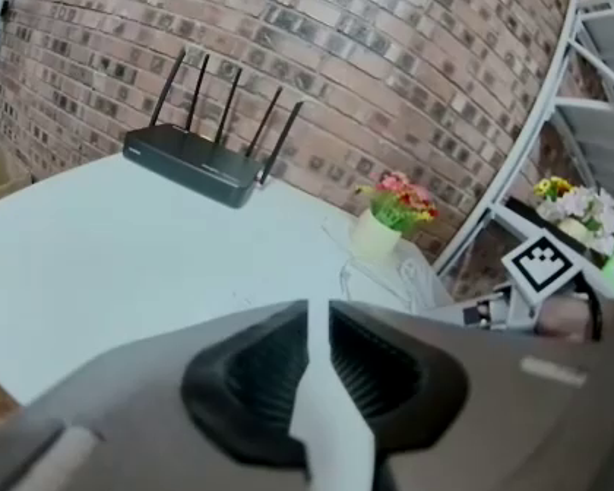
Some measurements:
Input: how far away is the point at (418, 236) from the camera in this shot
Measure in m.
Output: 0.696 metres.
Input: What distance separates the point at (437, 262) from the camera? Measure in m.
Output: 0.690 metres.
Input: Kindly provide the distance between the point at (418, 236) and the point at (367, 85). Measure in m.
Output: 0.500 metres.
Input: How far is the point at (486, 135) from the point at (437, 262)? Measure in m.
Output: 0.439 metres.
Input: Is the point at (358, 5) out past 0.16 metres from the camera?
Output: Yes.
